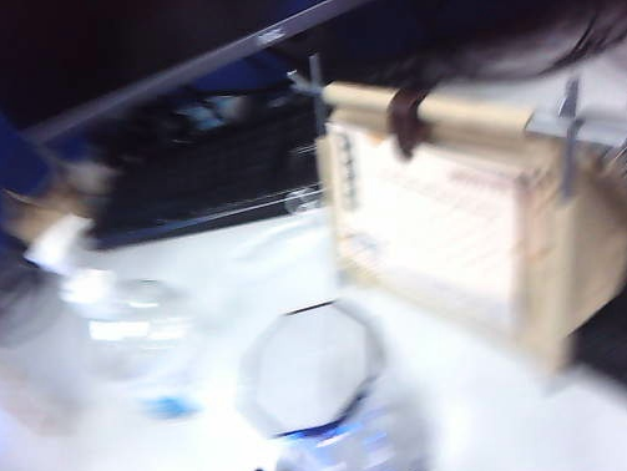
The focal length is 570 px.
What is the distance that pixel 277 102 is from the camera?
0.651 metres

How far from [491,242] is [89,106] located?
1.535 ft

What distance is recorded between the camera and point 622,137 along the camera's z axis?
0.238 meters

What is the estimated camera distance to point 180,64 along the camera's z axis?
56.8 cm

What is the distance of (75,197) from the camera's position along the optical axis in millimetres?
791

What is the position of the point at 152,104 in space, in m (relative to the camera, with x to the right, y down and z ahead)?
(-0.207, -0.169, 0.743)

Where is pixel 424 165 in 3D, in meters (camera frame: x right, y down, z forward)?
(0.066, -0.042, 0.337)

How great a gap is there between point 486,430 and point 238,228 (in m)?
0.351

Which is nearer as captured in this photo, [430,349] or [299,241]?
[430,349]

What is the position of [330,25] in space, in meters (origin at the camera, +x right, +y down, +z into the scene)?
(0.020, -0.235, 0.645)

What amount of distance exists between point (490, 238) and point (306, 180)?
0.849 feet

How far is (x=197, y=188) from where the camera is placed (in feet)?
2.039

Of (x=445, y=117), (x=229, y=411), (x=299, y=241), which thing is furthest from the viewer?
(x=299, y=241)

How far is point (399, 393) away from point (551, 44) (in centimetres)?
40.1

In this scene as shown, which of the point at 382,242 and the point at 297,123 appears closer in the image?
the point at 382,242

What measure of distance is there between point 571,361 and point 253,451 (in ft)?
0.721

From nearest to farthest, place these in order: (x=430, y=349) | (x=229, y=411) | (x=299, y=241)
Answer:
(x=430, y=349), (x=229, y=411), (x=299, y=241)

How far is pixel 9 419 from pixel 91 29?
1.169 feet

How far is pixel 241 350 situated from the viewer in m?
0.472

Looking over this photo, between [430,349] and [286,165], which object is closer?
[430,349]

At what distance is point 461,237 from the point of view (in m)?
0.332

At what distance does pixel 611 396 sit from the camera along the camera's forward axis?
0.308 metres

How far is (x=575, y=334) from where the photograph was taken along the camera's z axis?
343 millimetres
